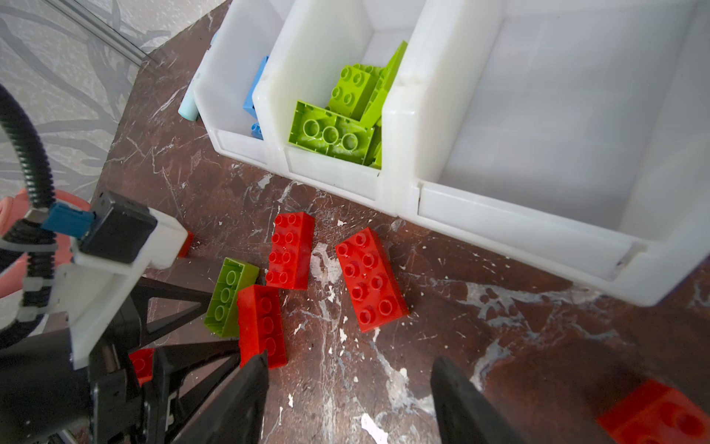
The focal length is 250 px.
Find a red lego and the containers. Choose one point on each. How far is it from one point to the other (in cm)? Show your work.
Red lego: pixel (371, 278), depth ≈ 17.2 cm
Containers: pixel (538, 115), depth ≈ 16.7 cm
Difference across the image ≈ 15.2 cm
Depth difference = 17.2 - 16.7 = 0.5 cm
Straight-line distance = √(difference across the image² + depth difference²) = √(15.2² + 0.5²) = 15.2 cm
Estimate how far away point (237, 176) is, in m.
0.32
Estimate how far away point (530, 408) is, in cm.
13.5
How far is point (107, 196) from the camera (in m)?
0.14
